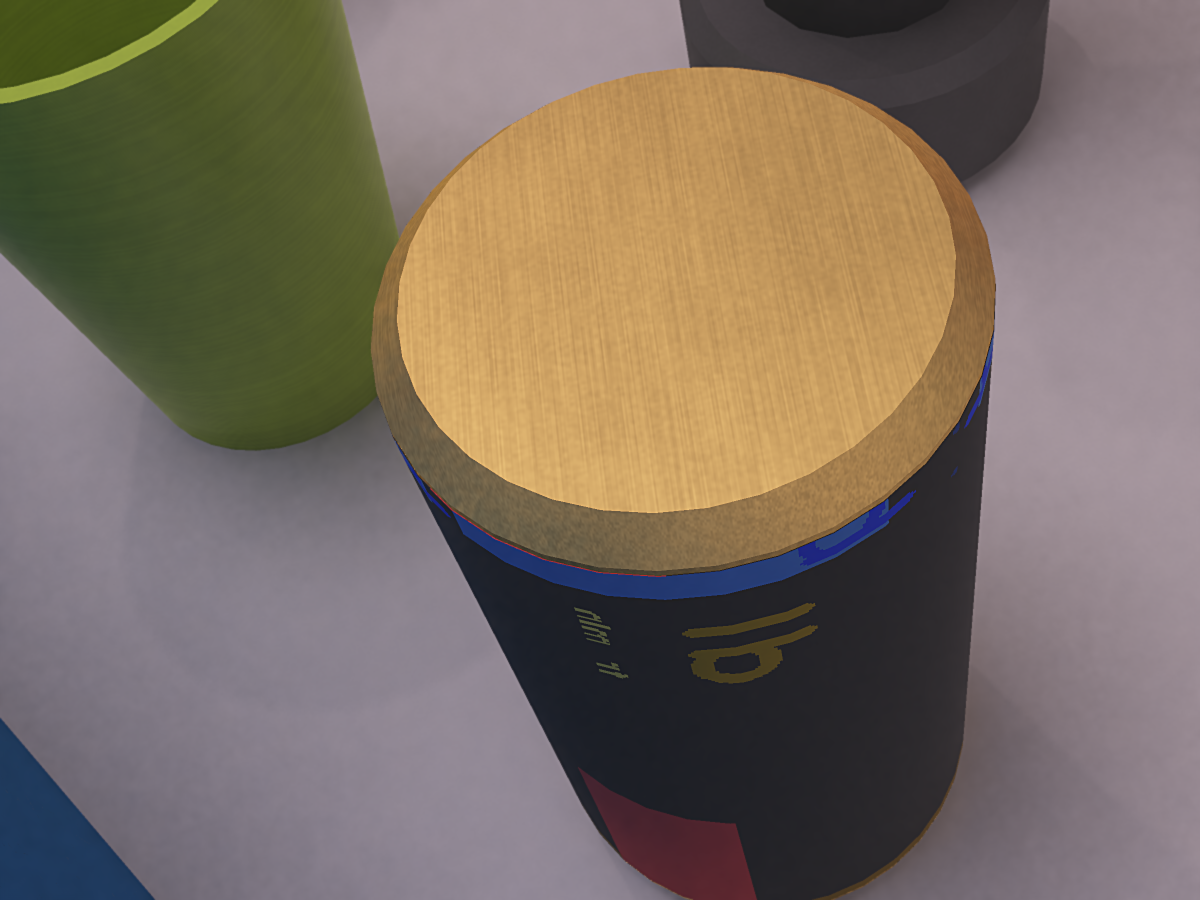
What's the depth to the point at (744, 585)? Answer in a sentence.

I'd say 0.151 m.

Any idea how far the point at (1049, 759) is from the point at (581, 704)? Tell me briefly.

~0.102 m

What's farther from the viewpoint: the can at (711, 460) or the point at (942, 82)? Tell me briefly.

the point at (942, 82)

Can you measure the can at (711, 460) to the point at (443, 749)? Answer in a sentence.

It's about 0.137 m.

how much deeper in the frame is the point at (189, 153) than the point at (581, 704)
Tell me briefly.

Estimated 0.048 m.

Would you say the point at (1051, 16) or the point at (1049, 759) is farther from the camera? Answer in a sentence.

I'd go with the point at (1051, 16).

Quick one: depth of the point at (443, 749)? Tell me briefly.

Looks like 0.270 m.

